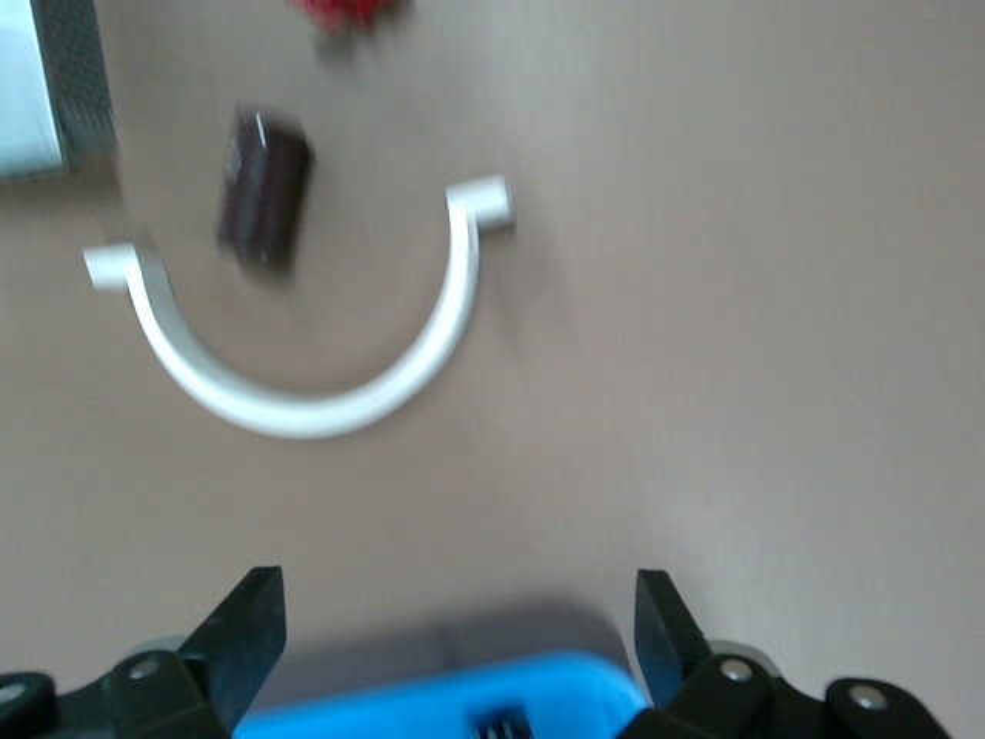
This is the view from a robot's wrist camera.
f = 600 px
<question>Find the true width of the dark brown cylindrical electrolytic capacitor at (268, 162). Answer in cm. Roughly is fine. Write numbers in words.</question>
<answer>Three centimetres.</answer>
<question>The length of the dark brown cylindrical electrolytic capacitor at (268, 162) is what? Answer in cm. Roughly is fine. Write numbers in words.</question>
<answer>Seven centimetres.</answer>
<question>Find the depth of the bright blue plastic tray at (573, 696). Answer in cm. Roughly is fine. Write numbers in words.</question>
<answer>Thirty centimetres.</answer>
